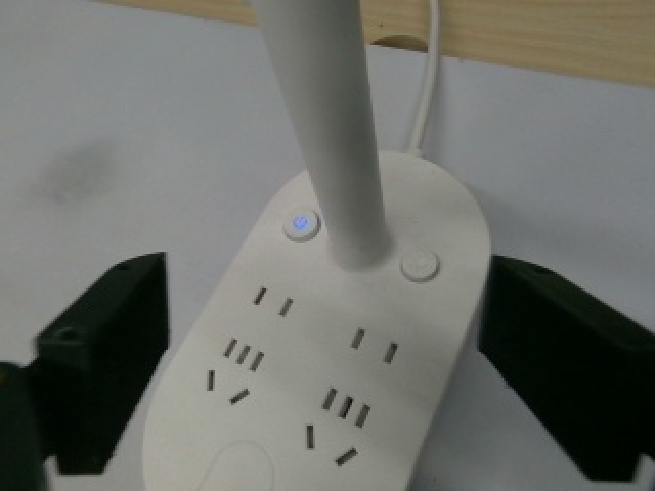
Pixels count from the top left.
In the real world, how wide is the small button at 420,260 (cm)?
1.4
